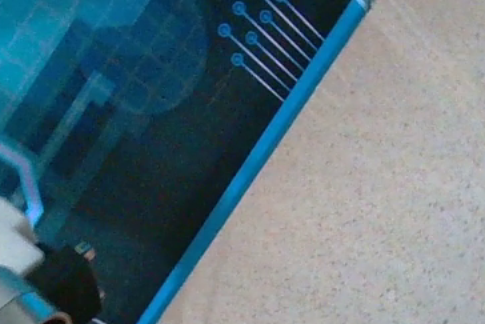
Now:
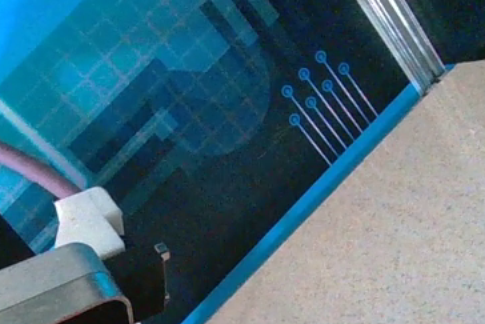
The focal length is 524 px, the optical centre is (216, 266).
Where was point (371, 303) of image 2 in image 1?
[339, 239]
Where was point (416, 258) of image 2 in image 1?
[378, 183]
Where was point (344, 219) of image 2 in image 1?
[303, 155]
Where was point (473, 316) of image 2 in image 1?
[442, 236]
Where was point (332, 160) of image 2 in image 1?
[284, 95]
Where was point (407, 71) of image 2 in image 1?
out of view
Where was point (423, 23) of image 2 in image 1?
out of view
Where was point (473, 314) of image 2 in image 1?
[442, 233]
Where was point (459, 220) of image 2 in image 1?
[417, 136]
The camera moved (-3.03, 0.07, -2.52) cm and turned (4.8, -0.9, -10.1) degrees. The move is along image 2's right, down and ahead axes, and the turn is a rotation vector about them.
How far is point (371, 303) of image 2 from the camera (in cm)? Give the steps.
Match in image 1: (339, 239)
Lens distortion: small
Corrected for the turn = (339, 239) rotated by (-4.8, 0.9, 10.1) degrees = (347, 306)
Shift in x = 347 - 371 = -24 px
Pixels from centre = 347 - 216 = 131 px
Depth = (focal length * move right - pixels from centre * move ahead) / shift = (524 * (-3.03) - 131 * (-2.52)) / (-24) = (-1587.72 - (-330.12)) / (-24) = -1257.6 / (-24) = 52.4 cm
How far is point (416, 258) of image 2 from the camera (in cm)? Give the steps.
Match in image 1: (378, 183)
Lens distortion: small
Corrected for the turn = (378, 183) rotated by (-4.8, 0.9, 10.1) degrees = (394, 257)
Shift in x = 394 - 416 = -22 px
Pixels from centre = 394 - 216 = 178 px
Depth = (focal length * move right - pixels from centre * move ahead) / shift = (524 * (-3.03) - 178 * (-2.52)) / (-22) = (-1587.72 - (-448.56)) / (-22) = -1139.16 / (-22) = 51.8 cm
